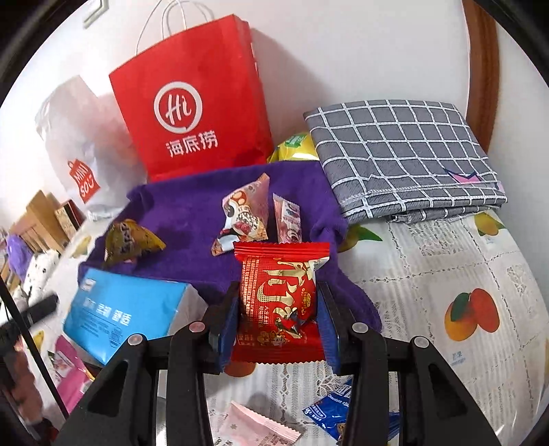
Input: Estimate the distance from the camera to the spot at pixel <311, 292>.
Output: 0.106 m.
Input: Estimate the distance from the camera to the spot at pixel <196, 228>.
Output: 0.272 m.
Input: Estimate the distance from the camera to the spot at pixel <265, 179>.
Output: 0.237 m.
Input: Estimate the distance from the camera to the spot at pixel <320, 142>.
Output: 0.278 m.
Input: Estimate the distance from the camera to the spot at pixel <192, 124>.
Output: 0.265 m.
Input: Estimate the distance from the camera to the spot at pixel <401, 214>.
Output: 0.217 m.
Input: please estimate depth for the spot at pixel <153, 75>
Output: 0.201 m.
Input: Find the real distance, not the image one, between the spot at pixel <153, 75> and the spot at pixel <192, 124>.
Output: 0.107 m.
